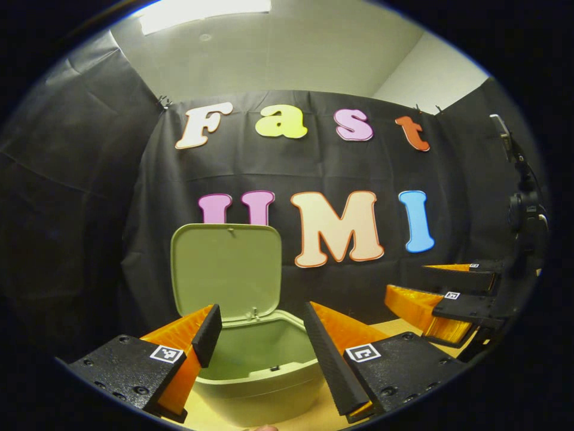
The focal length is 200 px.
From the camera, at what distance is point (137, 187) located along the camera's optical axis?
667mm

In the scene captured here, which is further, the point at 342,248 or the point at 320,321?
the point at 342,248

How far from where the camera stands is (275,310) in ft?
1.116

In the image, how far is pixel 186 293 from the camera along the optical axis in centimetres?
25.4

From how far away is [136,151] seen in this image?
630 mm

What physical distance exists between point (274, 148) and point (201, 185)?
0.353 meters

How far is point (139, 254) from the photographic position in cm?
63.6

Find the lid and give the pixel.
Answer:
[226,270]

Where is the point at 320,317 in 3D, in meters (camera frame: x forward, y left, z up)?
(0.116, -0.026, -0.081)

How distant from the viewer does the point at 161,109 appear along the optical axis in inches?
29.61

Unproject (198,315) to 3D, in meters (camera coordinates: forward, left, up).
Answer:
(0.112, 0.063, -0.084)

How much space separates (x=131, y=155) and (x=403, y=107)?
1.524m

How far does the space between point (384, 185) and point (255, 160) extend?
559 mm

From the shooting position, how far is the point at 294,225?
699 millimetres

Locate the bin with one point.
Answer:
(265, 366)

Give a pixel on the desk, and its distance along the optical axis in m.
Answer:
[402,326], 0.556 m

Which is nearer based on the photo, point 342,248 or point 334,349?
point 334,349

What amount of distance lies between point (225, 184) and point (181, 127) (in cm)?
47.5

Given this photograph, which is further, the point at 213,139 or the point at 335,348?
the point at 213,139

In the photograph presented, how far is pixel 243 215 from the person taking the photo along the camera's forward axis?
0.707 metres
